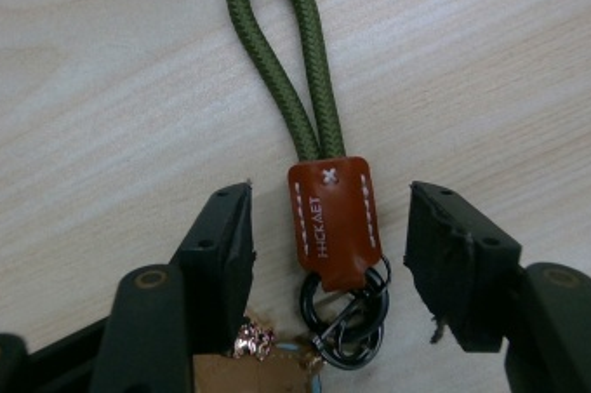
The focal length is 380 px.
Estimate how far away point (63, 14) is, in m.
0.119
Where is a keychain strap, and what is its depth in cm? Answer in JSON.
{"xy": [315, 148], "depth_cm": 12.1}
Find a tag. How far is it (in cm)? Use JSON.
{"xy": [329, 183], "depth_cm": 11.1}
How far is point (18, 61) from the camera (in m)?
0.118
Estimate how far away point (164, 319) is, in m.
0.056
